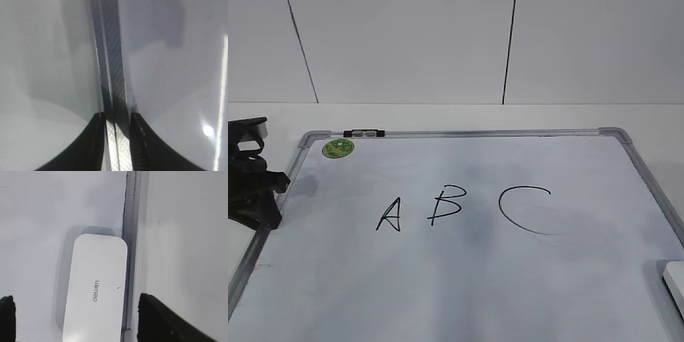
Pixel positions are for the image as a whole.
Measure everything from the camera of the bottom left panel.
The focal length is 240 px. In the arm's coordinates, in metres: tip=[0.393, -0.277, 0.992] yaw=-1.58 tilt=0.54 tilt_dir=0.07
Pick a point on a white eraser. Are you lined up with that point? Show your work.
White eraser: at (95, 293)
Going straight down, the gripper lands at: (79, 298)
Gap right in the image ≈ 0.017 m
Gap up in the image ≈ 0.005 m
Image right, in the arm's axes = (cos(yaw), sin(yaw)) = (cos(-1.58), sin(-1.58)) = (-0.009, -1.000)
Image up, in the arm's axes = (-sin(yaw), cos(yaw)) = (1.000, -0.009)
Move = gap right × image right + gap up × image up = 0.017 × (-0.009, -1.000) + 0.005 × (1.000, -0.009) = (0.005, -0.017) m
New position = tip + move = (0.393, -0.277) + (0.005, -0.017) = (0.398, -0.294) m
Length of the move = √(0.005² + (-0.017)²) = 0.018 m
Lined up (within 0.02 m)? 0.018 < 0.02, so yes
